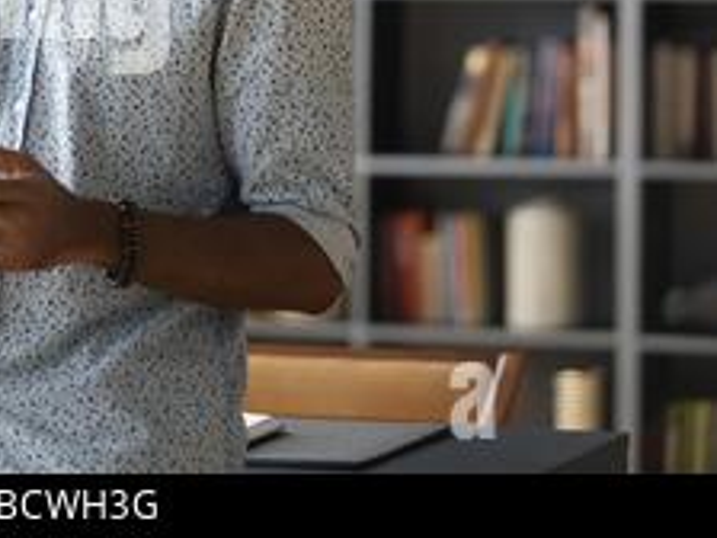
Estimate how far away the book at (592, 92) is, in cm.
845.4
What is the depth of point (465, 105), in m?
8.641
